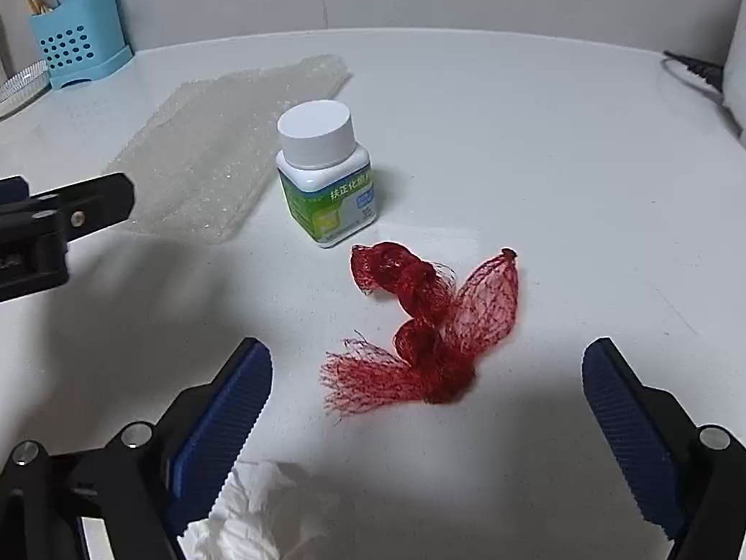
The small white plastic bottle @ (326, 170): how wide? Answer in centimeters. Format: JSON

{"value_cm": 4.5}

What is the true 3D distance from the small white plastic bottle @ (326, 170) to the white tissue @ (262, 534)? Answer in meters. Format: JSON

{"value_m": 0.160}

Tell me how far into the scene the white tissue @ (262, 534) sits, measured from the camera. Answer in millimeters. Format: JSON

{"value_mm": 120}

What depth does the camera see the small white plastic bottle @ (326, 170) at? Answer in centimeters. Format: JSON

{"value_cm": 20.6}

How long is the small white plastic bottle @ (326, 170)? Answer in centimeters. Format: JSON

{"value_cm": 7.4}

